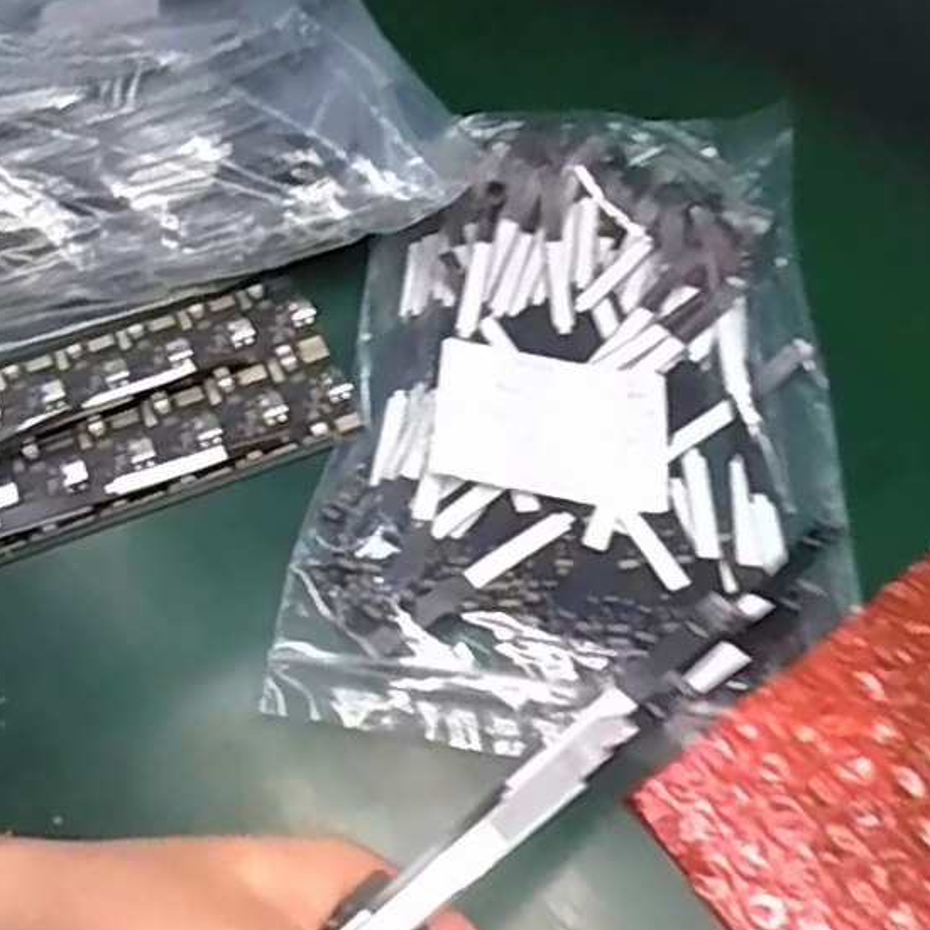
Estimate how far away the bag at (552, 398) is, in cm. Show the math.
Opposite edges: (514, 113), (514, 761)
Physical size ≈ 20.3 cm
Apparent size = 761 − 113 = 648 px
Focal length ≈ 980 px
Distance from the camera = focal length × physical size / apparent size = 980 × 20.3 / 648 = 30.7 cm
